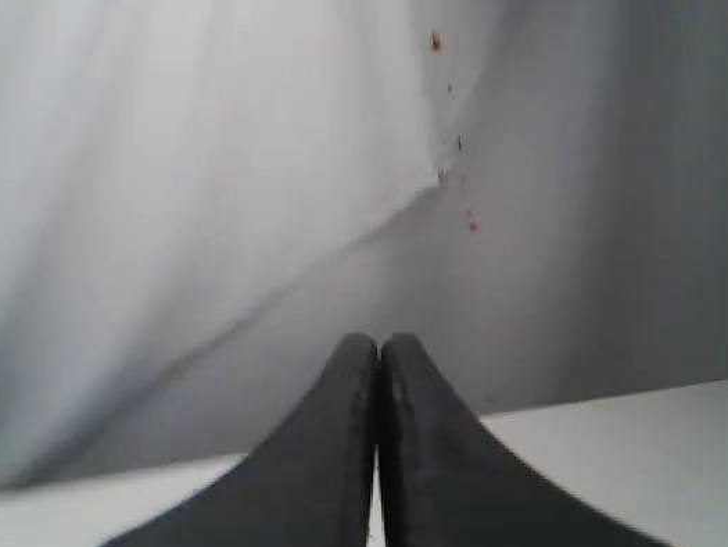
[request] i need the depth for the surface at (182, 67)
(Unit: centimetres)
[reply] About 79.2 centimetres.
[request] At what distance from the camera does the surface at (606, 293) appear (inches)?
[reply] Roughly 35.5 inches.
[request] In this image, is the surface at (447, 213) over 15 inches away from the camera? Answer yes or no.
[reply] Yes
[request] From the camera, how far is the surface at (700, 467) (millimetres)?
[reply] I'd say 542 millimetres.
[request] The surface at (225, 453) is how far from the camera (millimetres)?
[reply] Estimated at 958 millimetres.
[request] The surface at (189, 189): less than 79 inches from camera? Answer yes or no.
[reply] Yes
